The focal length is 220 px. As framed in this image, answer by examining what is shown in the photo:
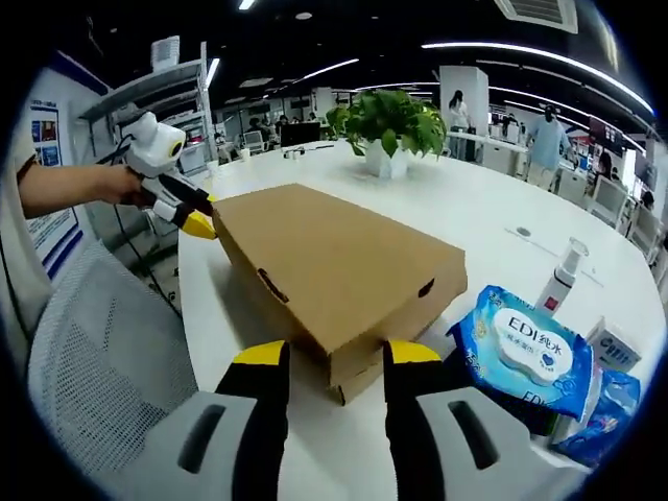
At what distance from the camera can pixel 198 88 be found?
4.985ft

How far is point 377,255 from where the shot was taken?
15.6cm

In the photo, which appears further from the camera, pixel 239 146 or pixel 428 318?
pixel 239 146

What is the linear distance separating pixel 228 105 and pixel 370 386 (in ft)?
23.74

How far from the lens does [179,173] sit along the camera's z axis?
26.4 cm

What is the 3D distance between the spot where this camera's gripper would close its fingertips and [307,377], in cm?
9.4

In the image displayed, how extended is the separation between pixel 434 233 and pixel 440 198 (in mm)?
185

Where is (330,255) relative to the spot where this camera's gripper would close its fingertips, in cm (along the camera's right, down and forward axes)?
(-1.5, -4.9, 2.9)

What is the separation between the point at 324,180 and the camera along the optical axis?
2.258 feet

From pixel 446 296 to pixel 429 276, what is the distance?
0.04 m

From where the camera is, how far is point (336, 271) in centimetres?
13.9

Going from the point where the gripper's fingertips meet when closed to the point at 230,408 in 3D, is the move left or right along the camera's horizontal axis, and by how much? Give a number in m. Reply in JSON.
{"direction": "left", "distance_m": 0.046}

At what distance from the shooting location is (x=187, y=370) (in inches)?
7.15

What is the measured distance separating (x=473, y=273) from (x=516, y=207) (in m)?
0.38

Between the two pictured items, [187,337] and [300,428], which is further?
[187,337]

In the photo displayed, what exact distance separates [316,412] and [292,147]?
168.1 centimetres

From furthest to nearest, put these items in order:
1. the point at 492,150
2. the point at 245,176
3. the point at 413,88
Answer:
the point at 413,88 → the point at 492,150 → the point at 245,176

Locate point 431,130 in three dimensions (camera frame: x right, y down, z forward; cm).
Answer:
(27.4, -32.9, 52.2)

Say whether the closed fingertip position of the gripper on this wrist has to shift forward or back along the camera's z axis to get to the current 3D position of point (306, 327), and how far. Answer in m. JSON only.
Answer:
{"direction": "back", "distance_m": 0.026}

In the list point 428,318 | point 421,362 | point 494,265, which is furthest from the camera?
point 494,265

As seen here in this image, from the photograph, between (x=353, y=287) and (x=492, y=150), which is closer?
(x=353, y=287)

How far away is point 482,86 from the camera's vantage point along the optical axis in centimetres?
336.3

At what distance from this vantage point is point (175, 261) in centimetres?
166.9

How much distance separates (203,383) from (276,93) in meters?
7.14

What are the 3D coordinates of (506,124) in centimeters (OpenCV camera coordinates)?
(401.3, -285.7, 337.1)

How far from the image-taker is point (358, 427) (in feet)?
0.44

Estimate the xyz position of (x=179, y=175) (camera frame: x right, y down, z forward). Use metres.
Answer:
(-0.240, -0.108, 0.262)
